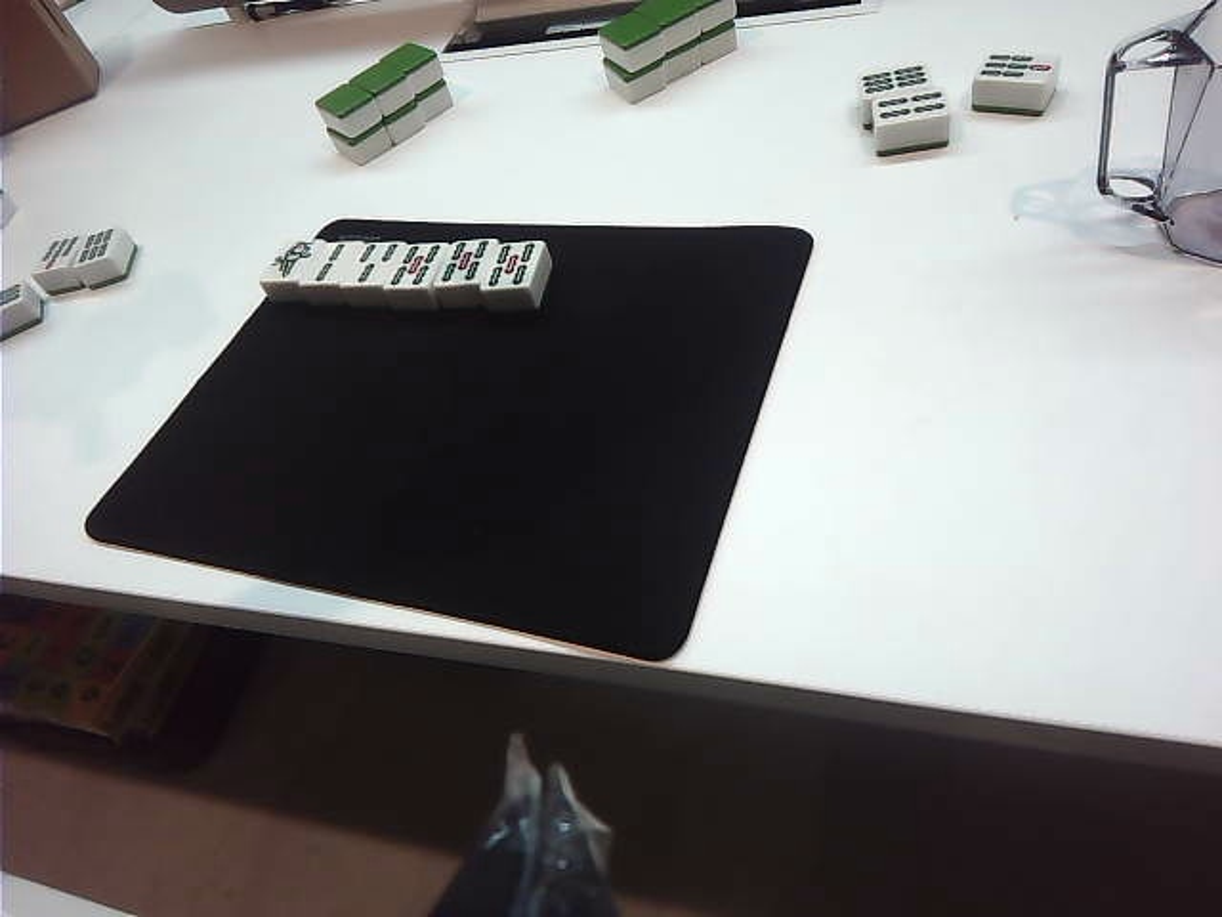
Prompt: will need to grip the white mahjong tile seen at (516, 285), how wide is it
(a) 70 mm
(b) 10 mm
(c) 37 mm
(d) 19 mm
Response: c

Prompt: distance from camera to the white mahjong tile seen at (516, 285)?
(a) 513 mm
(b) 263 mm
(c) 1001 mm
(d) 135 mm
Response: a

